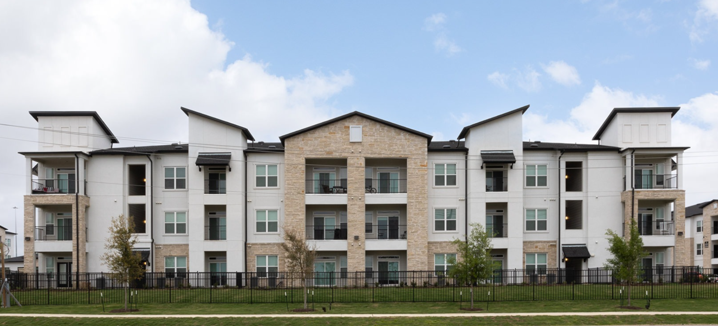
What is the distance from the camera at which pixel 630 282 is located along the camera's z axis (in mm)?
28312

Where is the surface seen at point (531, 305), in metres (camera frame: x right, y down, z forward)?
(8.16, 6.75, 28.58)

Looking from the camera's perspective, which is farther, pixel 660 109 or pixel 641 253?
pixel 660 109

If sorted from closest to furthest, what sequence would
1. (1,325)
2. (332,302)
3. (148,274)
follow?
(1,325) < (332,302) < (148,274)

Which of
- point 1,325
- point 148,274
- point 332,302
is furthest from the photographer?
point 148,274

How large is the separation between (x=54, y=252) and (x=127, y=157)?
8348mm

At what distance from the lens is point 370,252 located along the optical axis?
42.0 meters

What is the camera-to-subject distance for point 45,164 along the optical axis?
140 feet

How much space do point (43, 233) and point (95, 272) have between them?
5.08m

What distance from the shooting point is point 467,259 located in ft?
93.2

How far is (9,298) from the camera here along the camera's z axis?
99.8 feet

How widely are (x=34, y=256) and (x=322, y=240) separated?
1925cm

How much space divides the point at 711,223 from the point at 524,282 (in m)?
41.6

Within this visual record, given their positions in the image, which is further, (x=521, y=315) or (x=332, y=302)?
(x=332, y=302)

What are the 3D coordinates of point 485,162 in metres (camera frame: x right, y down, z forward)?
(8.37, -0.05, 39.88)

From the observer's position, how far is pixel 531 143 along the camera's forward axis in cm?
4388

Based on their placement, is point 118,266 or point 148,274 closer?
point 118,266

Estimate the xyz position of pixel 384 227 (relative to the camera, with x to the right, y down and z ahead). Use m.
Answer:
(1.79, 4.58, 42.69)

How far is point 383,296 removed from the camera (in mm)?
32219

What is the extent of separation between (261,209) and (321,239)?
180 inches

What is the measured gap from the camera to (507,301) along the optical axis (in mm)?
30203

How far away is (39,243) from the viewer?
40406 millimetres

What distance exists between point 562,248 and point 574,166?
6.28m
